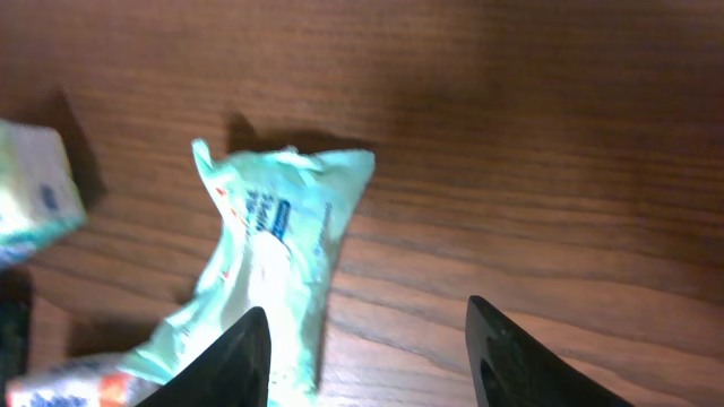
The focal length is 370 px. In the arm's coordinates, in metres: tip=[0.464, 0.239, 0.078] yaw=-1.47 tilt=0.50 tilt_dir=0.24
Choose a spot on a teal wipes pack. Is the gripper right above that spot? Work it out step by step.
Teal wipes pack: pixel (285, 192)
Where the gripper would land: (372, 286)
Error right in the image ≈ -0.034 m
Error up in the image ≈ 0.042 m
Image right, in the arm's axes = (cos(yaw), sin(yaw)) = (cos(-1.47), sin(-1.47)) = (0.101, -0.995)
Image up, in the arm's axes = (-sin(yaw), cos(yaw)) = (0.995, 0.101)
Move = error right * image right + error up * image up = -0.034 * (0.101, -0.995) + 0.042 * (0.995, 0.101) = (0.038, 0.038) m
New position = tip + move = (0.464, 0.239) + (0.038, 0.038) = (0.502, 0.277) m
Length of the move = sqrt(0.038^2 + 0.038^2) = 0.054 m
Lined up (within 0.02 m)? 0.054 >= 0.02, so no
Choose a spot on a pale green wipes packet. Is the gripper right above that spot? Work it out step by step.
Pale green wipes packet: pixel (41, 207)
Where the gripper would land: (372, 286)
Error right in the image ≈ -0.143 m
Error up in the image ≈ 0.036 m
Image right, in the arm's axes = (cos(yaw), sin(yaw)) = (cos(-1.47), sin(-1.47)) = (0.101, -0.995)
Image up, in the arm's axes = (-sin(yaw), cos(yaw)) = (0.995, 0.101)
Move = error right * image right + error up * image up = -0.143 * (0.101, -0.995) + 0.036 * (0.995, 0.101) = (0.021, 0.146) m
New position = tip + move = (0.464, 0.239) + (0.021, 0.146) = (0.485, 0.385) m
Length of the move = sqrt(0.021^2 + 0.146^2) = 0.148 m
Lined up (within 0.02 m)? 0.148 >= 0.02, so no
